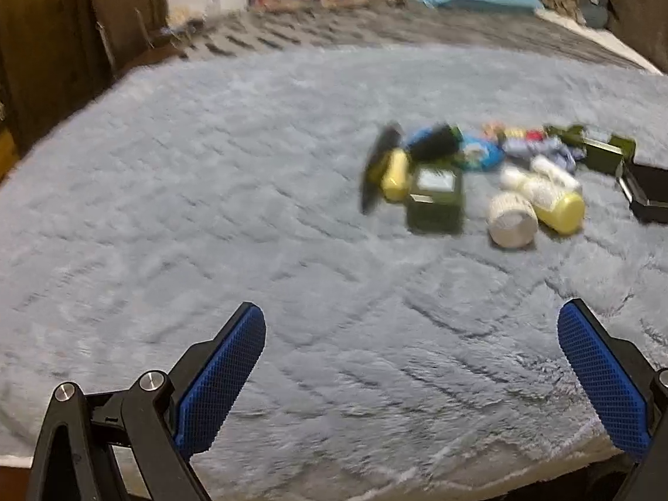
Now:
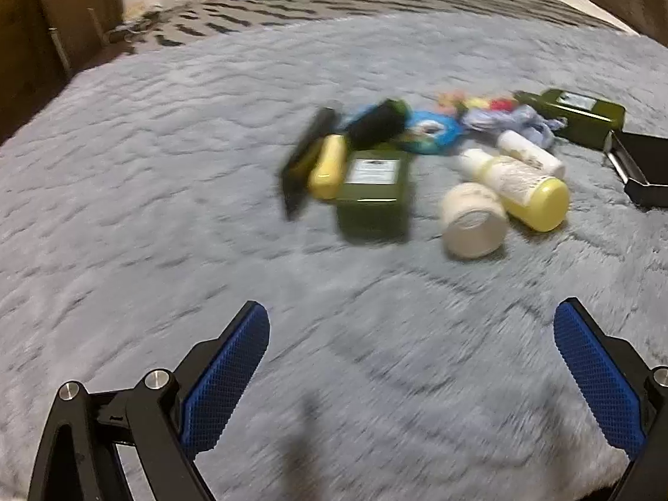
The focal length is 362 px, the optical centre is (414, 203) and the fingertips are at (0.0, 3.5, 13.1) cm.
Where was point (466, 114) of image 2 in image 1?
[505, 142]
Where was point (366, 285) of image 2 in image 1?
[430, 263]
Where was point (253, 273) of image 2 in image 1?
[338, 250]
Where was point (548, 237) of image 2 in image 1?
[567, 237]
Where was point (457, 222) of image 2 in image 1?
[499, 221]
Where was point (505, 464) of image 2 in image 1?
[530, 399]
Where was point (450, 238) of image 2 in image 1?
[494, 232]
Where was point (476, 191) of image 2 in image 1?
[515, 198]
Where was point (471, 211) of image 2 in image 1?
[510, 213]
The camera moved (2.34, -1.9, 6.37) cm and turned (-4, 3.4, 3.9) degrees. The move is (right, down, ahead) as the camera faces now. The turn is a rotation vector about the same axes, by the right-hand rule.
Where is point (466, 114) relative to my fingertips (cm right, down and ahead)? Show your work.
In image 1: (505, 142)
Lens distortion: too large to triangulate
Depth by eye ≈ 29.5 cm
Right of the camera ≈ 4.3 cm
Down from the camera ≈ -7.5 cm
From the fingertips = (right, down, depth) - fingertips = (4.3, -7.5, 29.5) - (0.0, 3.5, 13.1) = (4.3, -11.0, 16.4) cm
Would the fingertips close on that exact spot? no
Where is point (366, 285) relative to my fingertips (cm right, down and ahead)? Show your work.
In image 1: (430, 263)
Lens distortion: small
Corrected for the turn = (430, 263) rotated by (4, -3.4, -3.9) degrees = (412, 237)
Disparity in y = 237 - 285 = -48 px
Pixels from centre = 237 - 203 = 34 px
Depth = (focal length · move down - pixels from centre · move ahead) / disparity = (362 · (-1.9) - 34 · 6.37) / (-48) = (-687.8 - 216.58) / (-48) = -904.38 / (-48) = 18.8 cm
Right of the camera ≈ -2.6 cm
Down from the camera ≈ 4.4 cm
From the fingertips = (right, down, depth) - fingertips = (-2.6, 4.4, 18.8) - (0.0, 3.5, 13.1) = (-2.6, 0.9, 5.7) cm
Would the fingertips close on that exact spot? no
